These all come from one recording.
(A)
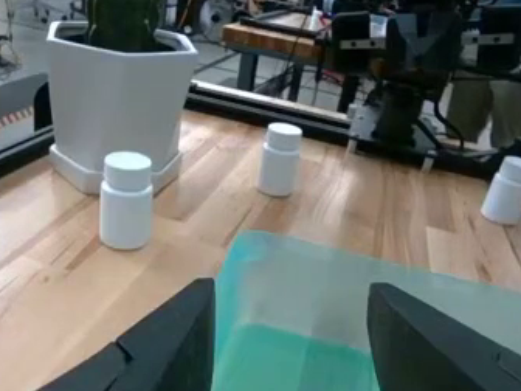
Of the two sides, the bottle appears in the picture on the left.
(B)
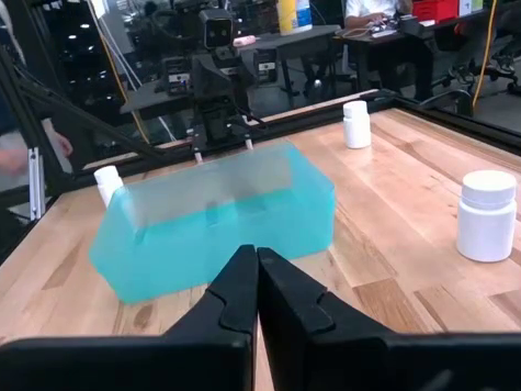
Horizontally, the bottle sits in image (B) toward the right.
